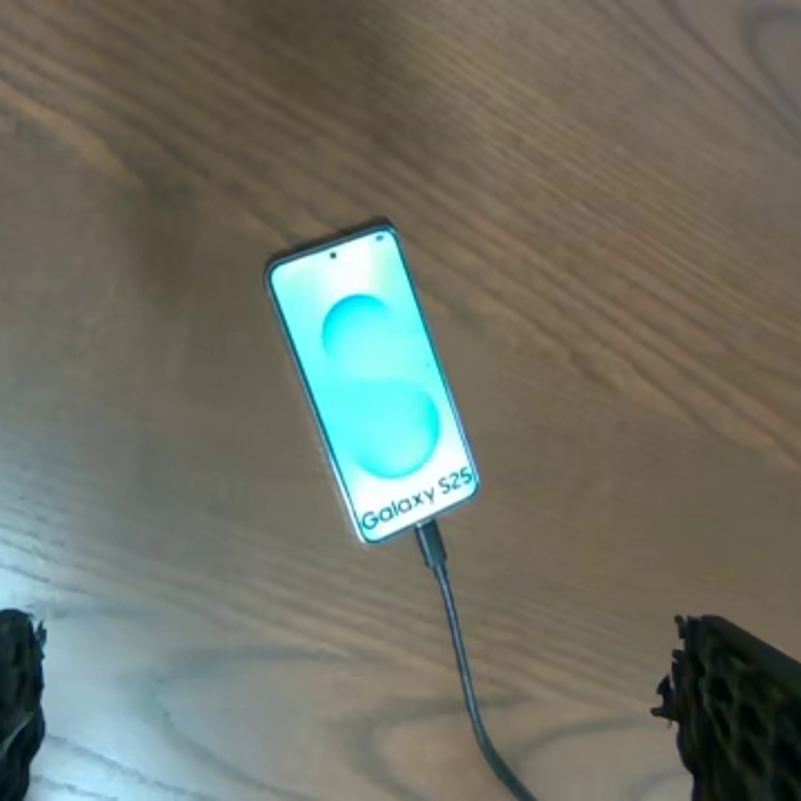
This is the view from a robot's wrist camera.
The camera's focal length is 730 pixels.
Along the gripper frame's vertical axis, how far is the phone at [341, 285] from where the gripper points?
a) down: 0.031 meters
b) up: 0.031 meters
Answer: a
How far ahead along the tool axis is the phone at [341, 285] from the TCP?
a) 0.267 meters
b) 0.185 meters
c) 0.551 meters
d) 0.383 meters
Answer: a
